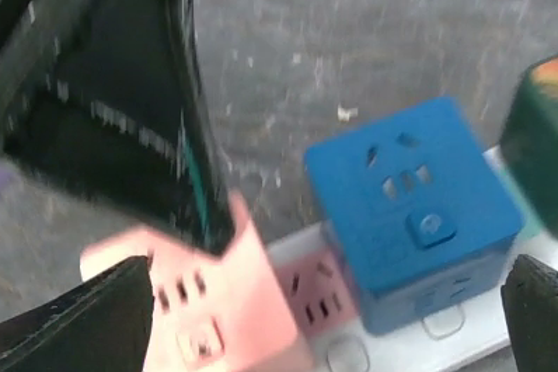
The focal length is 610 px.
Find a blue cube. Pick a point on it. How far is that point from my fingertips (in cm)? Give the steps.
Where the fingertips would meet: at (328, 268), depth ≈ 15.0 cm
Blue cube: at (422, 212), depth ≈ 19.8 cm
Ahead = object depth - fingertip depth = 19.8 - 15.0 = 4.8 cm
Right of the fingertips ≈ 3.0 cm
Down from the fingertips ≈ -1.3 cm
Straight-line distance = sqrt(ahead^2 + right^2 + down^2) = sqrt(4.8^2 + 3.0^2 + (-1.3)^2) = 5.8 cm
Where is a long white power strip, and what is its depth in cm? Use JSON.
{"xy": [373, 367], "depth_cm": 24.1}
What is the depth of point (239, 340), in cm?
18.8
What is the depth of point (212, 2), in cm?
36.3
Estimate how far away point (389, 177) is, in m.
0.204
